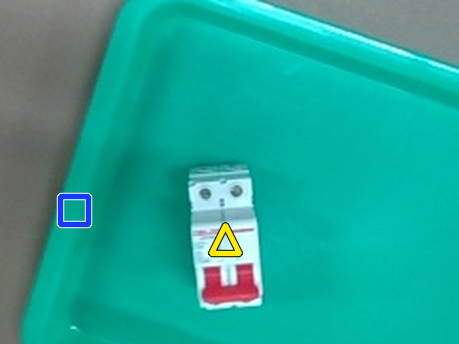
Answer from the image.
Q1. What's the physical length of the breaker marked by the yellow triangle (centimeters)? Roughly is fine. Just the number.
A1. 8

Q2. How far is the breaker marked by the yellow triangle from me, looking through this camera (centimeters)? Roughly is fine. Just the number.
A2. 39

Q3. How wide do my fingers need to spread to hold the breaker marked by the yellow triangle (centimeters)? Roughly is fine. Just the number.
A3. 3

